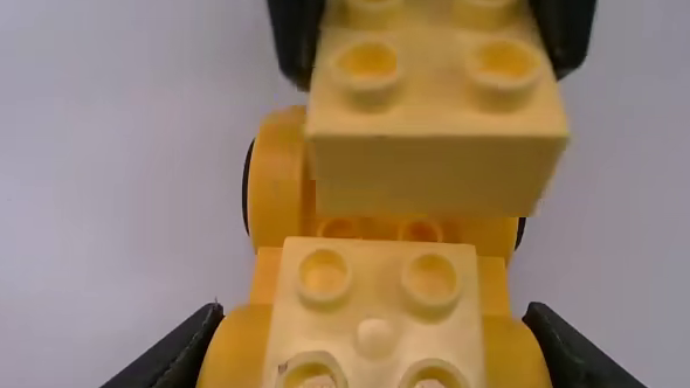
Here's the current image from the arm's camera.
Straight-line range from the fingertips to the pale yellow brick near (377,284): 0.028 m.
